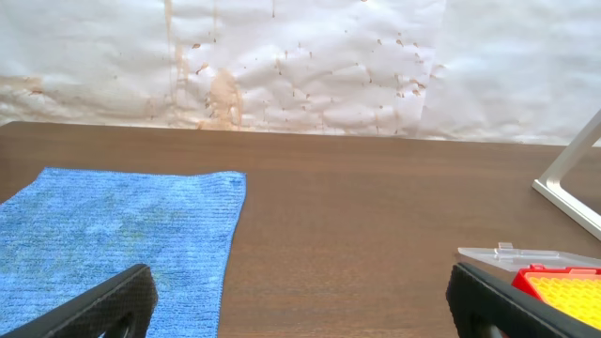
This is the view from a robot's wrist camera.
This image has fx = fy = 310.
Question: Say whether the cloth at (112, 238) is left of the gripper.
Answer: Yes.

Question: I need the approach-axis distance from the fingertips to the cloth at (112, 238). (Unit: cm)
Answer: The axial distance from the jaws to the cloth at (112, 238) is 18.1 cm.

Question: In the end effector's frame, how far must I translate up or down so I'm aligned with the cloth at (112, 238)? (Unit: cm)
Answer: The up/down move of the end effector in its own frame that lines it up with the cloth at (112, 238) is 14.4 cm down.

